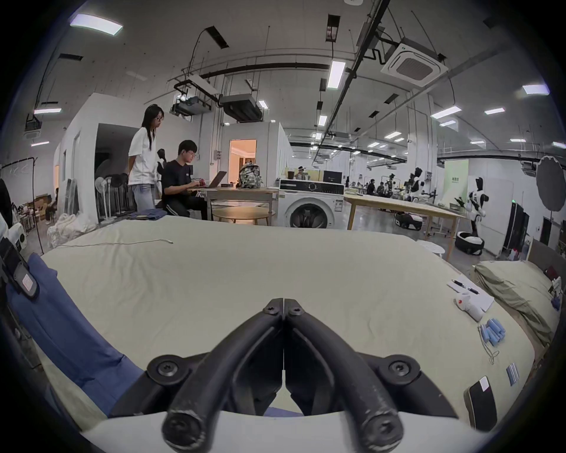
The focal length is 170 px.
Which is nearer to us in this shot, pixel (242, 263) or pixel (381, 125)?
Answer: pixel (242, 263)
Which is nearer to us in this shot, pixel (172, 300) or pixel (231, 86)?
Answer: pixel (172, 300)
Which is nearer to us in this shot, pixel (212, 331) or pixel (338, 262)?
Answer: pixel (212, 331)
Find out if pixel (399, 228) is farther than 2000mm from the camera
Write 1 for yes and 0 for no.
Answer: 1
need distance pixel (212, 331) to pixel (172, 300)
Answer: 147mm
